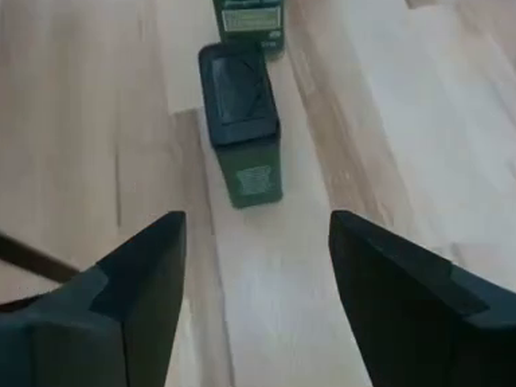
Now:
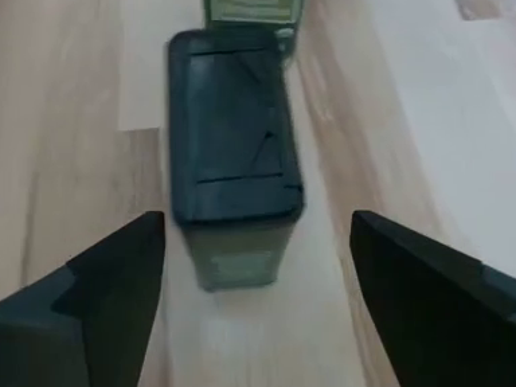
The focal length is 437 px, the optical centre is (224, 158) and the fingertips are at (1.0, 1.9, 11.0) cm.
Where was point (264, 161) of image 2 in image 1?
[258, 111]
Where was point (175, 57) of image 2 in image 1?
[203, 62]
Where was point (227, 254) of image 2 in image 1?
[245, 169]
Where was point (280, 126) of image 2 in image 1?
[264, 91]
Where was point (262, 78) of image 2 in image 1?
[255, 68]
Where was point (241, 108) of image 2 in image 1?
[242, 85]
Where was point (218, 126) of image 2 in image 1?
[230, 95]
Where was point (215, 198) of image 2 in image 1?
[232, 130]
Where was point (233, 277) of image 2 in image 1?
[252, 191]
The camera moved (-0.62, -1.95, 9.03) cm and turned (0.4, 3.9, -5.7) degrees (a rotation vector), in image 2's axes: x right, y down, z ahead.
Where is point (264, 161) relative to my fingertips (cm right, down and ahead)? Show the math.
In image 1: (258, 111)
Lens distortion: small
Without the rotation = (258, 111) rotated by (-0.4, -3.9, 5.7) degrees = (233, 116)
Shift in y = 116 - 161 = -45 px
Pixels from centre = 116 - 158 = -42 px
Depth = (focal length × move down - pixels from centre × move ahead) / shift = (437 × (-1.95) - (-42) × 9.03) / (-45) = (-852.15 - (-379.26)) / (-45) = -472.89 / (-45) = 10.5 cm
Right of the camera = (x - centre x) × depth / focal length = (264 - 224) × 10.5 / 437 = 1.0 cm
Down from the camera = (y - centre y) × depth / focal length = (161 - 158) × 10.5 / 437 = 0.1 cm
Offset = (right, down, depth) - fingertips = (1.0, 0.1, 10.5) - (1.0, 1.9, 11.0) = (0.0, -1.8, -0.5) cm
Between the fingers? no
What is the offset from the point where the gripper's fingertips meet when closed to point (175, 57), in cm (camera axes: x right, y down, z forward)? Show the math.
In image 1: (203, 62)
Lens distortion: small
Without the rotation = (203, 62) rotated by (-0.4, -3.9, 5.7) degrees = (183, 62)
Shift in x = 183 - 175 = 8 px, too small to triangulate
Estimated depth ≈ 11.6 cm
Right of the camera = (x - centre x) × depth / focal length = (175 - 224) × 11.6 / 437 = -1.3 cm
Down from the camera = (y - centre y) × depth / focal length = (57 - 158) × 11.6 / 437 = -2.7 cm
Offset = (right, down, depth) - fingertips = (-1.3, -2.7, 11.6) - (1.0, 1.9, 11.0) = (-2.3, -4.6, 0.6) cm
Between the fingers? no
